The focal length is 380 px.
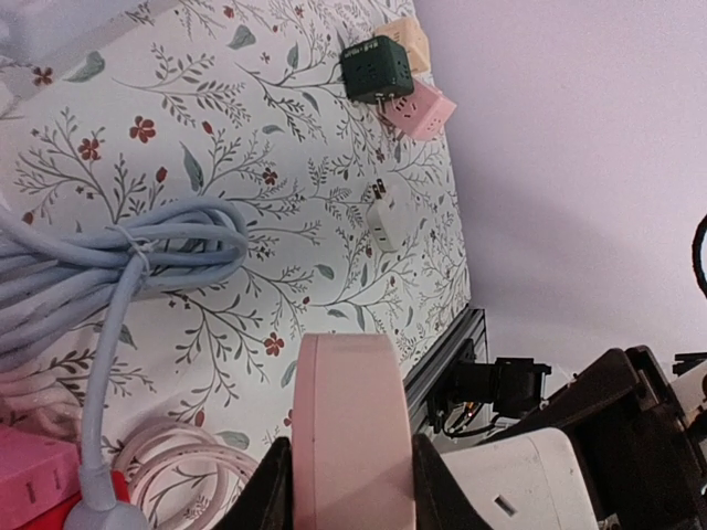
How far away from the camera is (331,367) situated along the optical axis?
9.7 cm

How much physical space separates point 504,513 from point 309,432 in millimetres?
61

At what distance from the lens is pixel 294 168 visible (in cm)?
29.5

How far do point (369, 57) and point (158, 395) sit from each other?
1.142 feet

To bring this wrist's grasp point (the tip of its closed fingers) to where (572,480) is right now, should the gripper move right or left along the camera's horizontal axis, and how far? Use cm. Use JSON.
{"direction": "right", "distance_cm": 6.7}

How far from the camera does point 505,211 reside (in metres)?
0.663

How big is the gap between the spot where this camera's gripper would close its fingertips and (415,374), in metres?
0.379

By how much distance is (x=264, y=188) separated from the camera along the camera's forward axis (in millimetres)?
265

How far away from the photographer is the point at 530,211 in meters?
0.639

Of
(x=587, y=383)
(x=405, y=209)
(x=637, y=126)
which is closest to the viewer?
(x=587, y=383)

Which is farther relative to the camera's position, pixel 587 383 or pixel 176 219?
pixel 176 219

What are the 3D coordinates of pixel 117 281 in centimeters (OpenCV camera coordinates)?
(-9.7, 0.9, 13.7)

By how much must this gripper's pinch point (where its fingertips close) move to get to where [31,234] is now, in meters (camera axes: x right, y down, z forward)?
(-0.115, -0.062, 0.010)

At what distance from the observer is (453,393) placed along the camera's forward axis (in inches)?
20.70

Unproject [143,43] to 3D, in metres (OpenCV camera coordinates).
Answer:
(-0.127, -0.133, 0.181)

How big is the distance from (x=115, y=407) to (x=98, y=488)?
83 millimetres

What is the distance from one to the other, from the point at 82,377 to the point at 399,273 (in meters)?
0.342

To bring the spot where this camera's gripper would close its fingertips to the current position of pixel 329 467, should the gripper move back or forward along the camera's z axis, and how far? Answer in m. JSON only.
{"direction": "back", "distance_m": 0.017}

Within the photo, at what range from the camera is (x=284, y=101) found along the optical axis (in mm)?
287

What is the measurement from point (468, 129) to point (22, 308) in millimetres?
709

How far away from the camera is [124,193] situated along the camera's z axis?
177 millimetres

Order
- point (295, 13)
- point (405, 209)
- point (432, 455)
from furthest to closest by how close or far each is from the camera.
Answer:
point (405, 209) > point (295, 13) > point (432, 455)

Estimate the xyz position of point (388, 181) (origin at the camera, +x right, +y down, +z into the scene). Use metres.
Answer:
(0.044, -0.090, 0.426)

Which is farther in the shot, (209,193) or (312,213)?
(312,213)

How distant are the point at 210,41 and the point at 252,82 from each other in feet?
0.153

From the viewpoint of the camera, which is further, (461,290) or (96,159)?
(461,290)

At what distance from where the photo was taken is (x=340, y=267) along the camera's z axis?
13.29 inches
